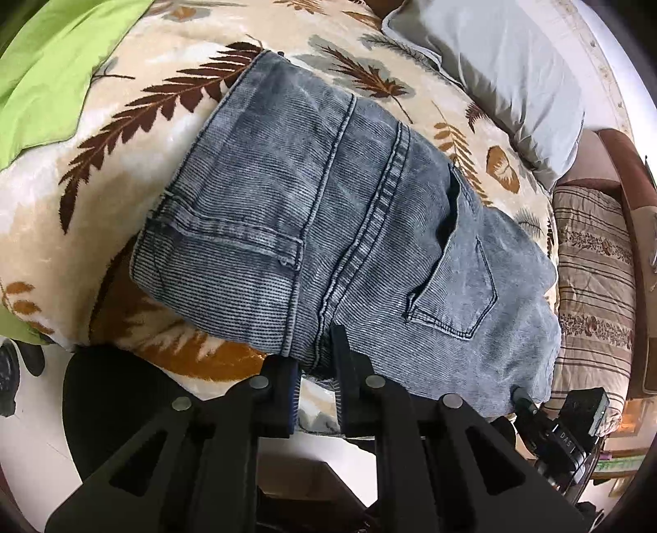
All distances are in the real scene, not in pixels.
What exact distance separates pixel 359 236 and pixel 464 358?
0.142 meters

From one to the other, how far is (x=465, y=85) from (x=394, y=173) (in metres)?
0.462

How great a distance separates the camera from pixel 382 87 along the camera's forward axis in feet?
0.751

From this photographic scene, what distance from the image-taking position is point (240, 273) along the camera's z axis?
0.304 feet

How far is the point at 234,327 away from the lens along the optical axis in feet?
0.306

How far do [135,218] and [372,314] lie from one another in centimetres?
14.0

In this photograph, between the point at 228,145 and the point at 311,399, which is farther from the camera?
the point at 311,399

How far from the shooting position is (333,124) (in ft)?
0.392

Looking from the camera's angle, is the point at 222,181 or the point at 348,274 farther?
the point at 348,274

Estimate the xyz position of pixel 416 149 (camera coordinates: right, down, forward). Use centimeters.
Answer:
(6.4, -7.6, 13.9)

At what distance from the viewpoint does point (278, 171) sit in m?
0.107

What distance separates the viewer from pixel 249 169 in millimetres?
102

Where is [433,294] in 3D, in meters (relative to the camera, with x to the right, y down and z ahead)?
(0.072, 0.016, 0.142)

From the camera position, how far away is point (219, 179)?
0.320 feet

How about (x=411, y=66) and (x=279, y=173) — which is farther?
(x=411, y=66)

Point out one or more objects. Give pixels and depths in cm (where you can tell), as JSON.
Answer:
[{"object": "leaf-patterned blanket", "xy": [123, 135], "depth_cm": 10.8}, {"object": "striped cushion", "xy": [591, 283]}, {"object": "green cloth", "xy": [53, 70]}, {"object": "grey pillow", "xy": [500, 78]}]

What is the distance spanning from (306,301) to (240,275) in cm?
3.2

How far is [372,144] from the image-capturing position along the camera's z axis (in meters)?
0.128
